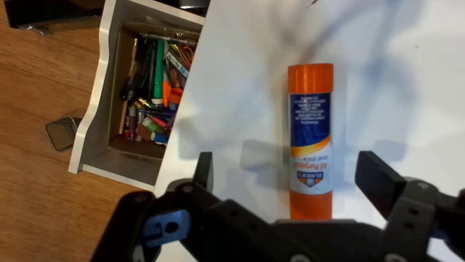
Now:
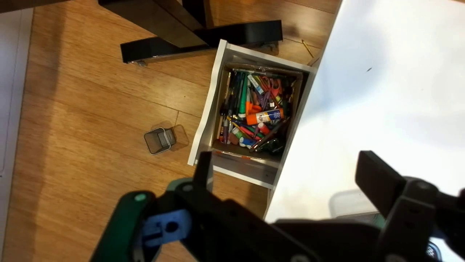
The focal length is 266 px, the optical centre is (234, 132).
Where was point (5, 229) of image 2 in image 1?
out of view
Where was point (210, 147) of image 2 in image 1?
[107, 146]
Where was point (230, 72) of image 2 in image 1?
[136, 38]
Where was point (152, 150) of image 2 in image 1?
[58, 145]
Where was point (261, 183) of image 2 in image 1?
hidden
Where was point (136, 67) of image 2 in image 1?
[38, 36]
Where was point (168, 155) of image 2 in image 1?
hidden
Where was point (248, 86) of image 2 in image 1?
[163, 60]
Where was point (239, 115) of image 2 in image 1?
[152, 101]
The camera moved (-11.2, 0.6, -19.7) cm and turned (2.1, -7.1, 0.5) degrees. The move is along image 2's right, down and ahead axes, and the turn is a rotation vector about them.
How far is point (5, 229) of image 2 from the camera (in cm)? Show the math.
In image 1: out of view, so can't triangulate
Depth ≈ 141.2 cm
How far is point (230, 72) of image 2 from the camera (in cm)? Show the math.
In image 1: (136, 38)
Lens distortion: small
With the camera's turn undone = (136, 38) rotated by (-2.1, 7.1, -0.5) degrees = (172, 53)
Parallax in x = 172 - 230 = -58 px
Pixels from centre = 172 - 234 = -62 px
Depth = (focal length · move right - pixels from centre · move ahead) / parallax = (266 · (-11.2) - (-62) · (-19.7)) / (-58) = (-2979.2 - 1221.4) / (-58) = -4200.6 / (-58) = 72.4 cm
